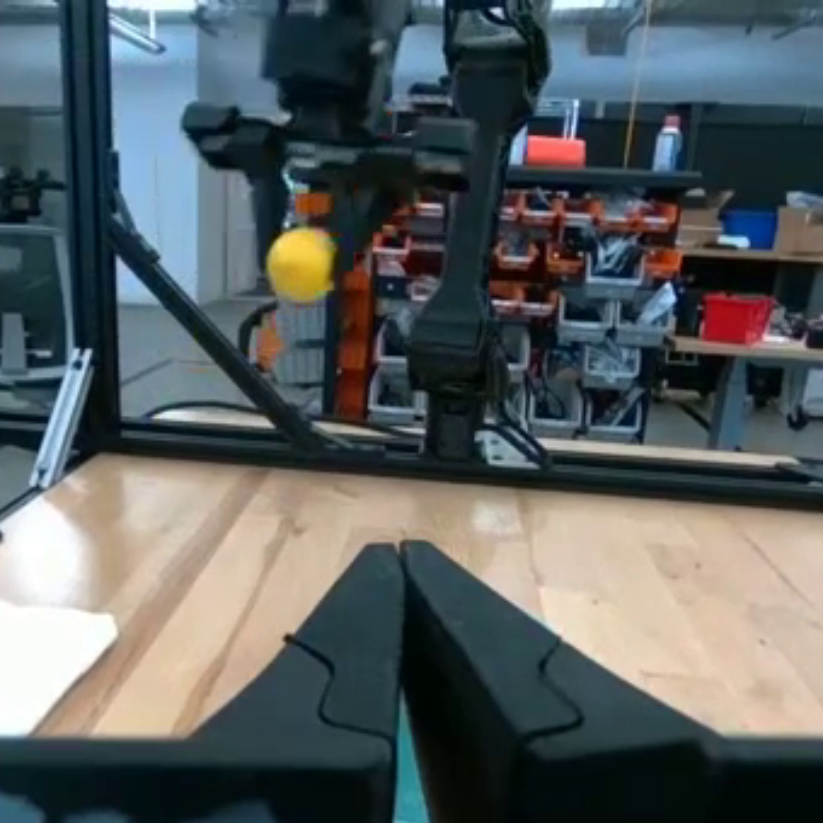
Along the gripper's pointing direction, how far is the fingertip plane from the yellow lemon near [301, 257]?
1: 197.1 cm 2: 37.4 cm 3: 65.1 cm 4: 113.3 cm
2: 37.4 cm
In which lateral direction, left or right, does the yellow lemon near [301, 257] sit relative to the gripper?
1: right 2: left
2: left
